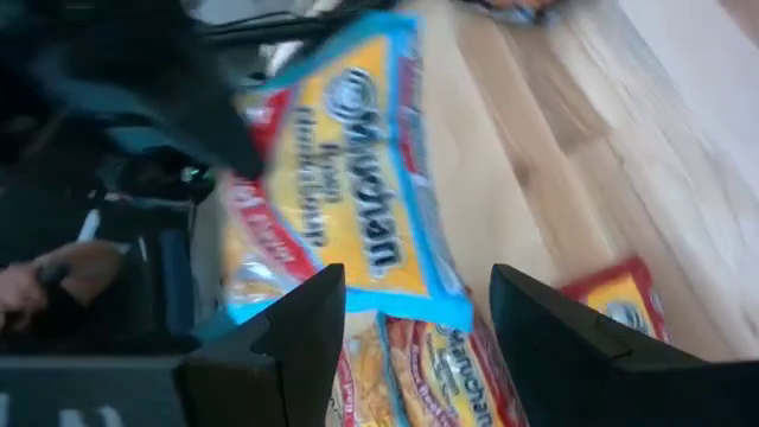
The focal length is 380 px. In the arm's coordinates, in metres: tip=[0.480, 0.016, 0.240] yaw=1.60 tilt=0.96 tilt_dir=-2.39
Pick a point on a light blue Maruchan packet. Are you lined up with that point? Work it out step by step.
Light blue Maruchan packet: pixel (338, 206)
Where the gripper would land, going straight down: (622, 314)
Gap right in the image ≈ -0.046 m
Gap up in the image ≈ 0.034 m
Image right, in the arm's axes = (cos(yaw), sin(yaw)) = (cos(1.60), sin(1.60)) = (-0.029, 1.000)
Image up, in the arm's axes = (-sin(yaw), cos(yaw)) = (-1.000, -0.029)
Move = gap right × image right + gap up × image up = -0.046 × (-0.029, 1.000) + 0.034 × (-1.000, -0.029) = (-0.033, -0.047) m
New position = tip + move = (0.480, 0.016) + (-0.033, -0.047) = (0.447, -0.031) m
Length of the move = √((-0.033)² + (-0.047)²) = 0.057 m
Lined up (within 0.02 m)? 0.057 ≥ 0.02, so no
